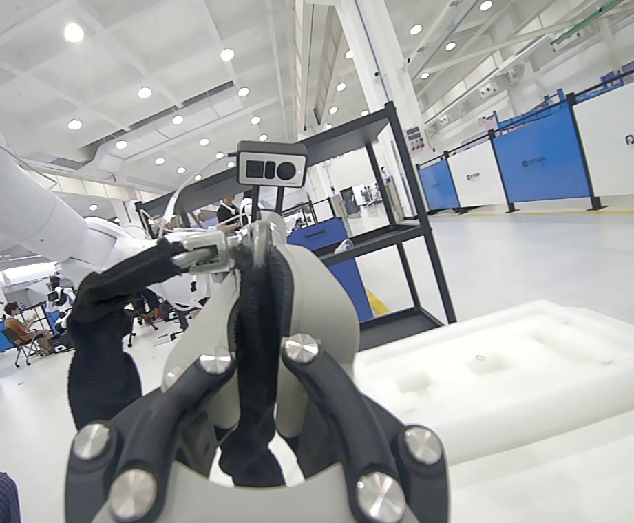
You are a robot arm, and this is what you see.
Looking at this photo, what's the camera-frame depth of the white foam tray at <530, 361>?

About 405 mm.

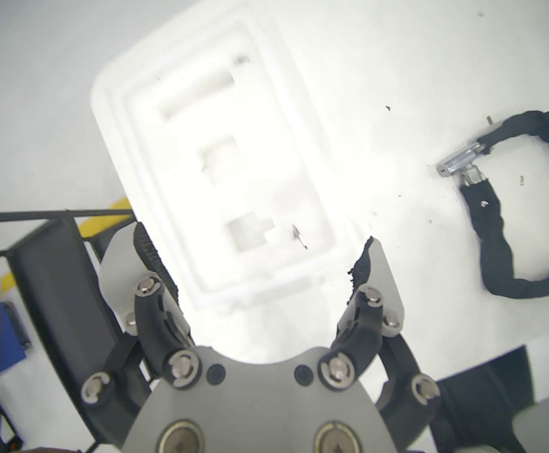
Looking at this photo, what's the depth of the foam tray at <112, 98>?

About 244 mm.

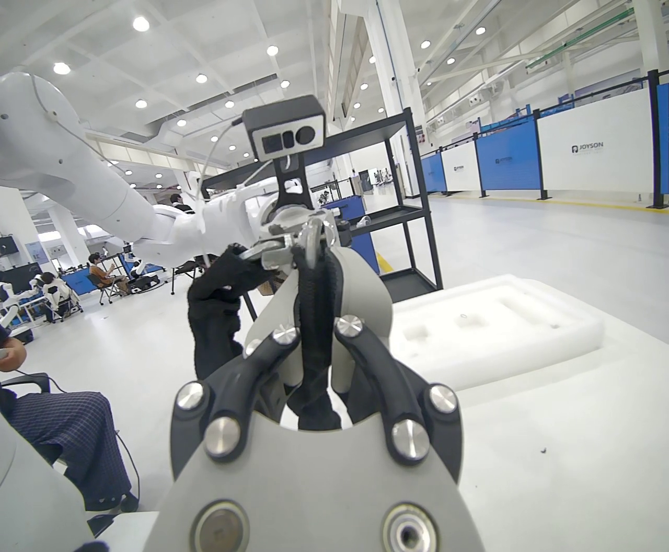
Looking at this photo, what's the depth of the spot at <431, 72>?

About 4974 mm.

